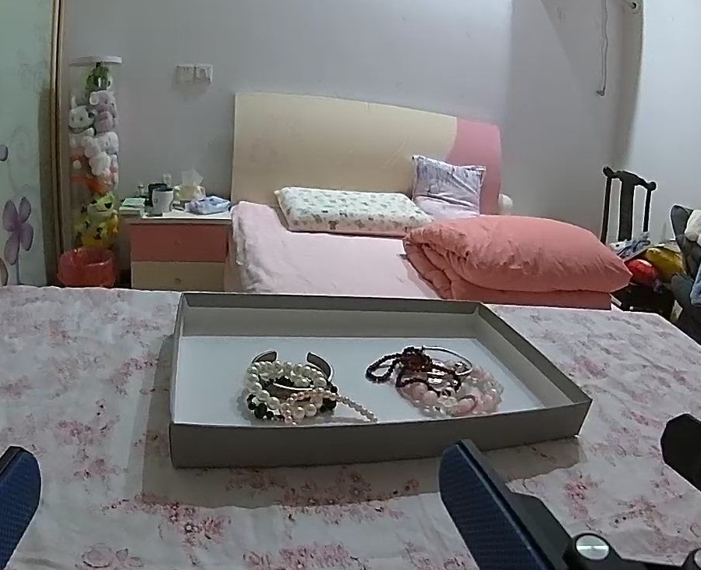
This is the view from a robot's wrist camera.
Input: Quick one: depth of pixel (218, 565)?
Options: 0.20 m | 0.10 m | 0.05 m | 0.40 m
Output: 0.20 m
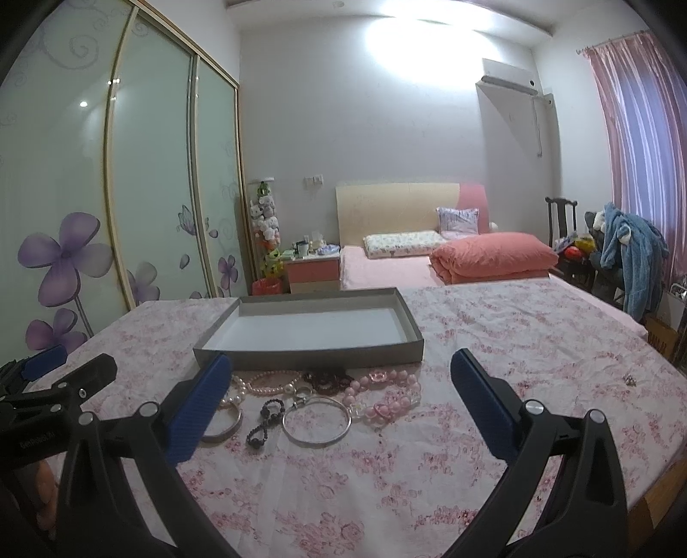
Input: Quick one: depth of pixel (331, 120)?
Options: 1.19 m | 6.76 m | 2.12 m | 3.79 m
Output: 2.12 m
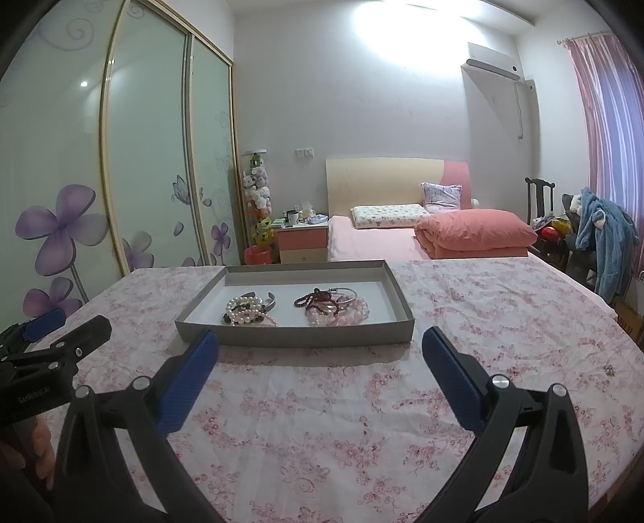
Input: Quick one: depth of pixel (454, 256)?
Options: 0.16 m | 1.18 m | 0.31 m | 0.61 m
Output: 1.18 m
